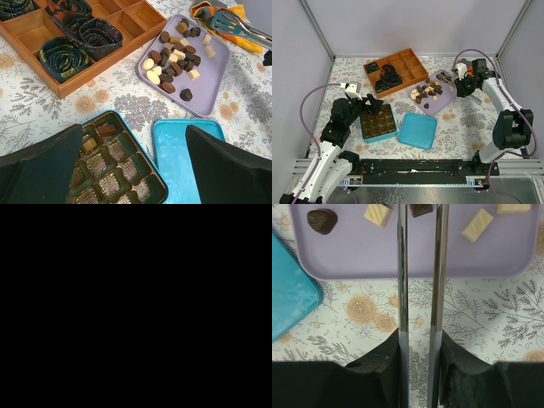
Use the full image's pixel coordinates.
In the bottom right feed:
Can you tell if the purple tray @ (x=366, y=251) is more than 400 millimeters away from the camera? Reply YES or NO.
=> NO
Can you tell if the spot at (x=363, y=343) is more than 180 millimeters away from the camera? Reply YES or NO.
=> YES
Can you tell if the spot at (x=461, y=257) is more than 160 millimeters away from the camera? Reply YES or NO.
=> YES
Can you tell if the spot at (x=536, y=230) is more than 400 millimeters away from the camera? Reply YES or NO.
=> NO
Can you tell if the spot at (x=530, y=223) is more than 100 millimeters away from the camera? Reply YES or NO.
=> YES
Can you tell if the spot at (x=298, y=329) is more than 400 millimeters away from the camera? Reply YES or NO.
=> NO
